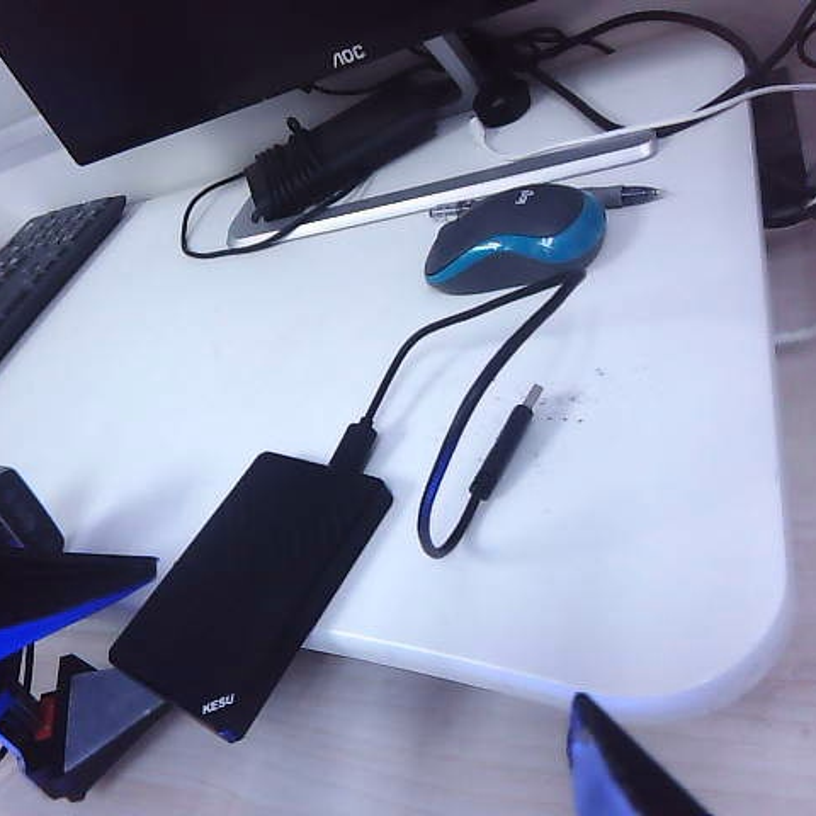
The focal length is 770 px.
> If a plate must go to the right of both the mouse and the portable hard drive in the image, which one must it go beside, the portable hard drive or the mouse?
the mouse
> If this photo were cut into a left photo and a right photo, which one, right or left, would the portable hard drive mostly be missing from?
right
